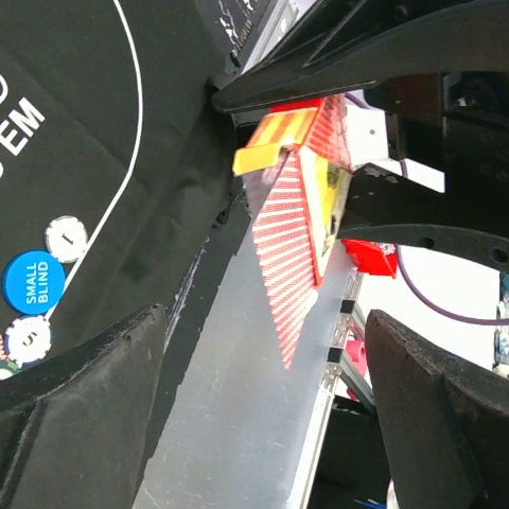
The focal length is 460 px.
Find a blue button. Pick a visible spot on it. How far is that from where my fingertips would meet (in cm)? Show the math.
Where the fingertips would meet: pixel (262, 313), depth: about 14.9 cm
Blue button: pixel (35, 273), depth: about 35.9 cm
Forward = object depth - fingertip depth = 35.9 - 14.9 = 21.0 cm
Right of the fingertips: about -18.2 cm
Down from the fingertips: about -0.6 cm
Distance = sqrt(forward^2 + right^2 + down^2) = sqrt(21.0^2 + (-18.2)^2 + (-0.6)^2) = 27.8 cm
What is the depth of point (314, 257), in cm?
18.0
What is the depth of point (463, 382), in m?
0.08
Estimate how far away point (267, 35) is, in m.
0.66
